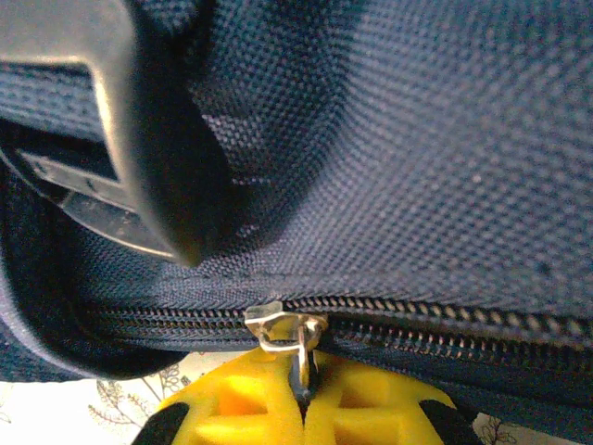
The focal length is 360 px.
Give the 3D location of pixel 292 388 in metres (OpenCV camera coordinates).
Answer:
(-0.001, 0.032, 0.068)

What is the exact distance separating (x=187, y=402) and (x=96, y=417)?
80mm

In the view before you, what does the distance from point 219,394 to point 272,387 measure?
0.033ft

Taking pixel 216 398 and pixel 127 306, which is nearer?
pixel 216 398

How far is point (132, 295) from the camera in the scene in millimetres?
87

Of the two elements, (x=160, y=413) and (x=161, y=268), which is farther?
(x=161, y=268)

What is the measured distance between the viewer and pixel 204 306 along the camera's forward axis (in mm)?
82

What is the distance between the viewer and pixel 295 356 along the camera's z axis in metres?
0.080

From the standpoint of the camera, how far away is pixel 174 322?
0.281 ft

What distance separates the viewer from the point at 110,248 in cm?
8.2

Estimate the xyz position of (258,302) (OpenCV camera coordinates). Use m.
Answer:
(-0.008, 0.017, 0.076)

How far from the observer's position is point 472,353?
0.209ft

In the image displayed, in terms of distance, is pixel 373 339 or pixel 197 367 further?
pixel 197 367

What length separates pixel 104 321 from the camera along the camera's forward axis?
3.60 inches

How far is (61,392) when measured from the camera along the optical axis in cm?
12.4

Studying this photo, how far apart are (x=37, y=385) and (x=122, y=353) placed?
0.174ft

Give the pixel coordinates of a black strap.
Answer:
[139, 140]

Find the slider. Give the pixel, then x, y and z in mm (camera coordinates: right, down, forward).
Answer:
(278,320), at (-4, 20, 74)
